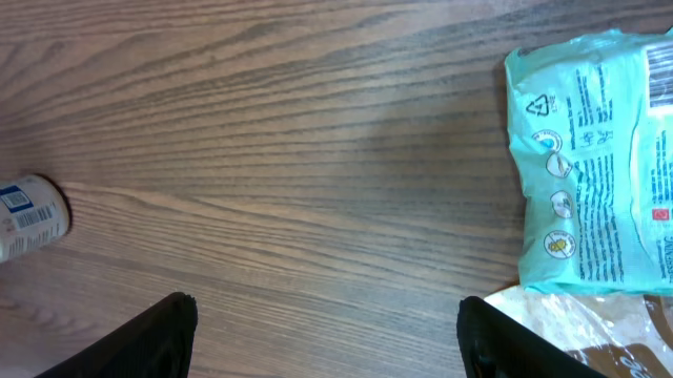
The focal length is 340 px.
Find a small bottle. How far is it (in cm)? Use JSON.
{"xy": [34, 208], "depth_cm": 29.1}
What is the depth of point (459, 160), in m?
0.194
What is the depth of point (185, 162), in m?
0.259
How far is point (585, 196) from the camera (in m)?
0.159
